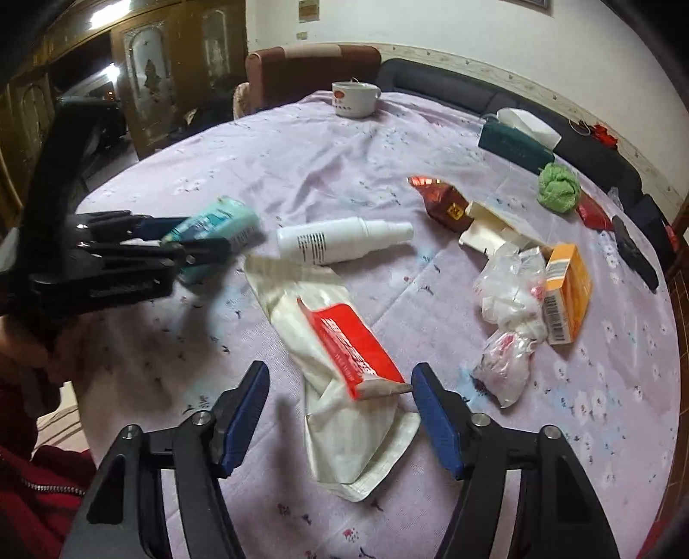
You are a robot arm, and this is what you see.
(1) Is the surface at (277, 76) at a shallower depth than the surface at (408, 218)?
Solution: Nope
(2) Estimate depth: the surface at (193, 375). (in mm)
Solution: Roughly 135 millimeters
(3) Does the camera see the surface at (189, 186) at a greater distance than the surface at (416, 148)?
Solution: Nope
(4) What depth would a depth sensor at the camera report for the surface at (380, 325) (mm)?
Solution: Roughly 160 millimeters
